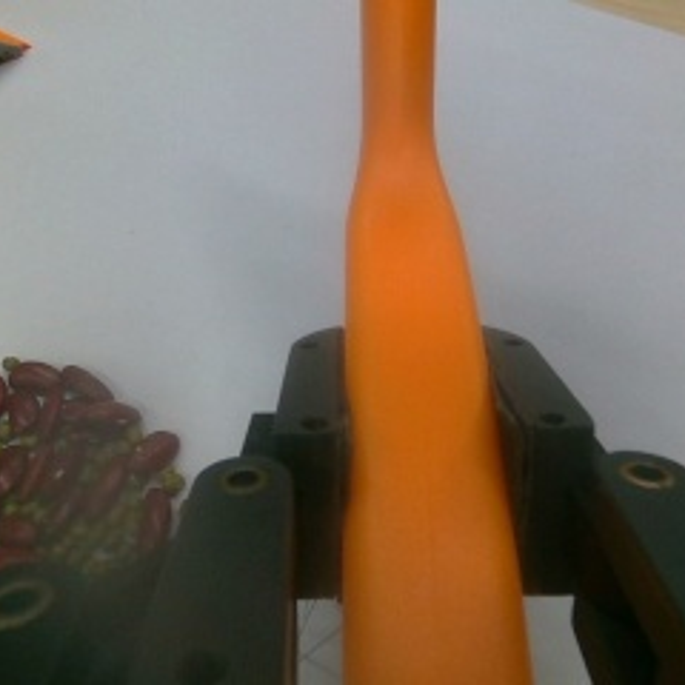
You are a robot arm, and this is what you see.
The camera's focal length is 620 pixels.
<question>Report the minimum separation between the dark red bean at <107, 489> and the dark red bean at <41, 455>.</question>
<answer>roughly 1.3 cm</answer>
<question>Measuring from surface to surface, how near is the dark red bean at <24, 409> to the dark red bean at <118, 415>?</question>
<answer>roughly 1.3 cm</answer>
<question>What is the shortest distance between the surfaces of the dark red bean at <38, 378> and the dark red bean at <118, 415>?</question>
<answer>roughly 1.2 cm</answer>
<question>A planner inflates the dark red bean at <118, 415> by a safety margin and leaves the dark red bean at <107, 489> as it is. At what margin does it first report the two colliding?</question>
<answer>roughly 1.0 cm</answer>
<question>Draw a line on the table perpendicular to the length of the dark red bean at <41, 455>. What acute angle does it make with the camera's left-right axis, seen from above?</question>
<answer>roughly 7 deg</answer>
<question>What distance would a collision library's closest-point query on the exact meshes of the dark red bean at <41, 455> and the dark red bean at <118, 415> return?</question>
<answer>roughly 1.1 cm</answer>
